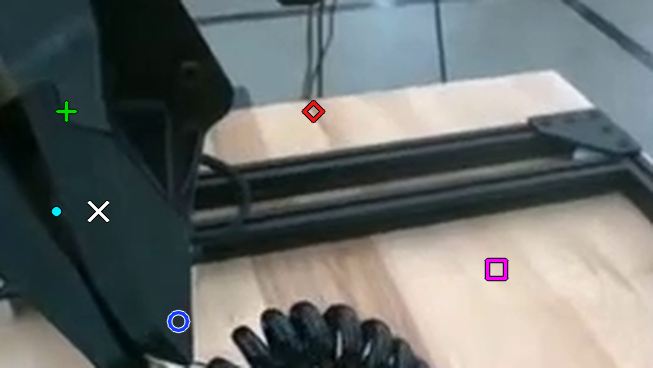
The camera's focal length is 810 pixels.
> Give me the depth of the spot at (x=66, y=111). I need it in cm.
13.2 cm.
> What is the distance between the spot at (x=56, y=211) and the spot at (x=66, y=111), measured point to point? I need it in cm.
1.6 cm.
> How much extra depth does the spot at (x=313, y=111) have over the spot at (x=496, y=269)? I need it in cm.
14.5 cm.
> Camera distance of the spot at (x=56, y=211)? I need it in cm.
13.1 cm.
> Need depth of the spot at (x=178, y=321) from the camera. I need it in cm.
12.9 cm.
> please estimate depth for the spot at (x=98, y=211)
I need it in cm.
12.8 cm.
